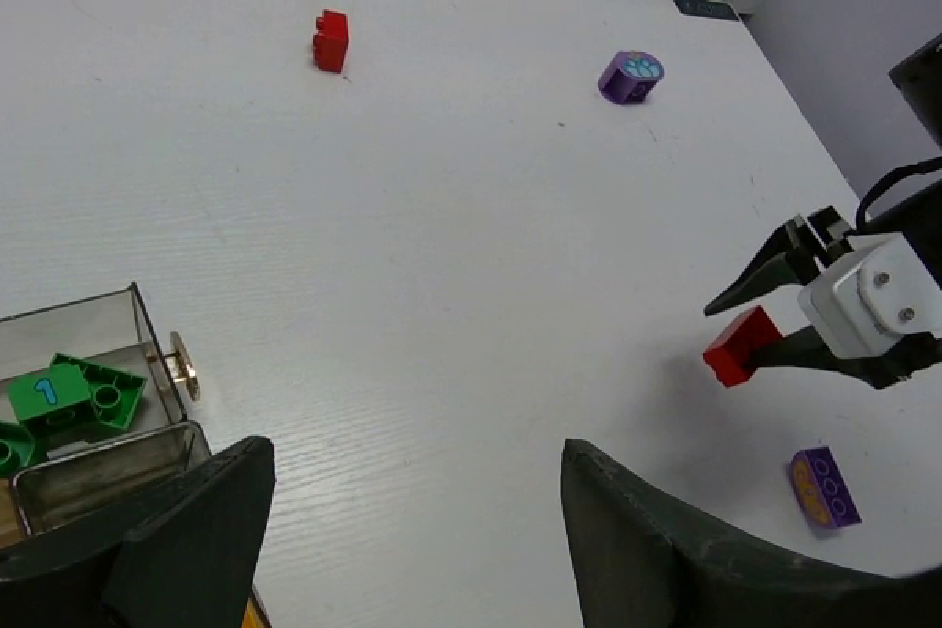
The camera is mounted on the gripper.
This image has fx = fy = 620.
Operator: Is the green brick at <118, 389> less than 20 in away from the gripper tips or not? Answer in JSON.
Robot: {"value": true}
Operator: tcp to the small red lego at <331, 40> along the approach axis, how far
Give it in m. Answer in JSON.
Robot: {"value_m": 0.432}
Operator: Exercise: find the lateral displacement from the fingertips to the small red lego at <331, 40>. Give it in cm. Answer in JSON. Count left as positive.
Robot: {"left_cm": 8.1}
